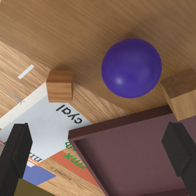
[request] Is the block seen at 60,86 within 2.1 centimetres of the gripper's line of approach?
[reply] No.
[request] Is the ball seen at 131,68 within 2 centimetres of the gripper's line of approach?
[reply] No.
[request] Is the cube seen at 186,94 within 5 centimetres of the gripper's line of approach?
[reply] No.
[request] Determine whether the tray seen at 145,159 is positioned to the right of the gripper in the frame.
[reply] Yes.
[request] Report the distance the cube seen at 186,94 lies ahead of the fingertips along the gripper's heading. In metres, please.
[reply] Around 0.091 metres to go.
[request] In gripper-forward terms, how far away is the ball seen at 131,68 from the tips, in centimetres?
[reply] 7.4 centimetres.
